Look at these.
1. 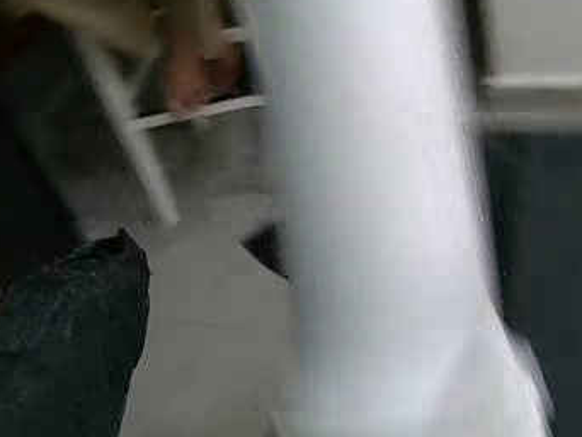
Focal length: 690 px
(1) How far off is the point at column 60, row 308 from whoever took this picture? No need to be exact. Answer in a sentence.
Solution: Relative to the camera, the point at column 60, row 308 sits at a depth of 78 millimetres.
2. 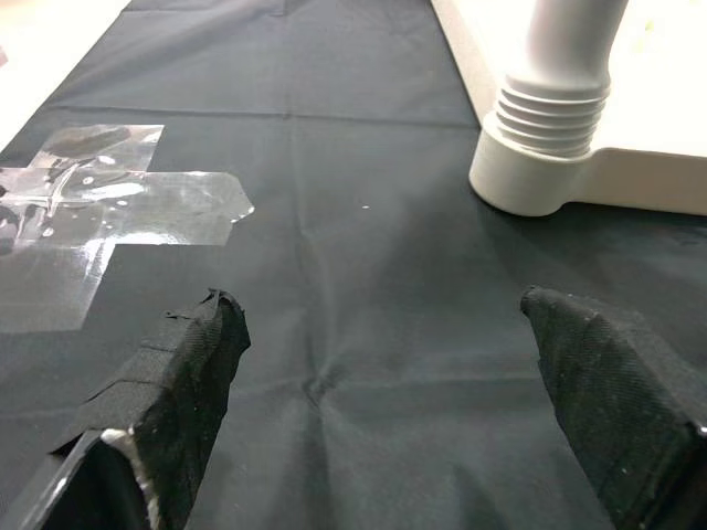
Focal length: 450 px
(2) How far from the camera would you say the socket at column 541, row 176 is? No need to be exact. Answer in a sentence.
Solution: The estimated depth of the socket at column 541, row 176 from the camera is 202 millimetres.
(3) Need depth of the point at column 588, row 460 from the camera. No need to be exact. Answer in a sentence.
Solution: The estimated depth of the point at column 588, row 460 from the camera is 79 millimetres.
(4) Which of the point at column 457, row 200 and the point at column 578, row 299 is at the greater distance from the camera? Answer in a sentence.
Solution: In terms of distance to the camera, between the point at column 457, row 200 and the point at column 578, row 299 the larger belongs to the point at column 457, row 200.
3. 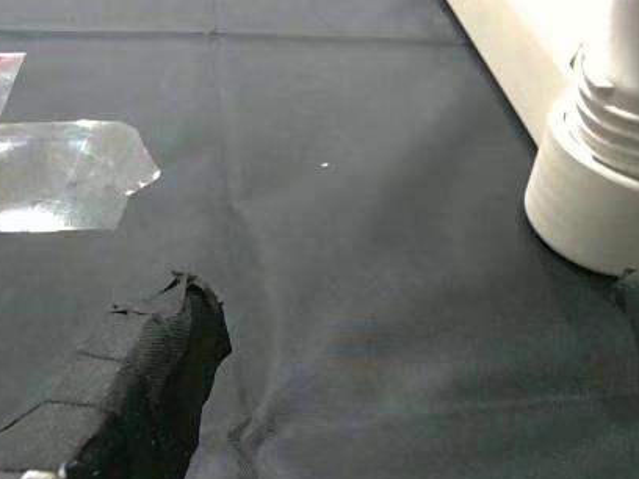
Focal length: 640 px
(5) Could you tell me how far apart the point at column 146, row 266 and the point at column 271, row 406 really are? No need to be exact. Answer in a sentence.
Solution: The distance separating the point at column 146, row 266 and the point at column 271, row 406 is roughly 55 millimetres.
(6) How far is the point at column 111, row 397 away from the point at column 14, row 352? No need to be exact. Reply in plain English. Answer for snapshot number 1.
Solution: Straight-line distance, the point at column 111, row 397 to the point at column 14, row 352: 17 millimetres.
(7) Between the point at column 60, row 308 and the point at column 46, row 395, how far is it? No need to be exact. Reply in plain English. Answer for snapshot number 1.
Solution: Straight-line distance, the point at column 46, row 395 to the point at column 60, row 308: 11 millimetres.
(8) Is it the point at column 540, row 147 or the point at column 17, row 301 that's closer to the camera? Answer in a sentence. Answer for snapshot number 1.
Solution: Of the point at column 540, row 147 and the point at column 17, row 301, the one in front from the camera's view is the point at column 17, row 301.
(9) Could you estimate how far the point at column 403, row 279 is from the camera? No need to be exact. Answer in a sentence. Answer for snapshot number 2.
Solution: From where the picture was taken, the point at column 403, row 279 is about 188 millimetres away.
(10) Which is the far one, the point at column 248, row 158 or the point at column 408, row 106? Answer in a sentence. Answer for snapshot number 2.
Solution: Of the pair the point at column 248, row 158 and the point at column 408, row 106, the one farther out is the point at column 408, row 106.
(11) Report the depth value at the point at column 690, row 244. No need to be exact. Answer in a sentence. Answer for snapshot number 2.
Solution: The scene depth at the point at column 690, row 244 is 216 millimetres.
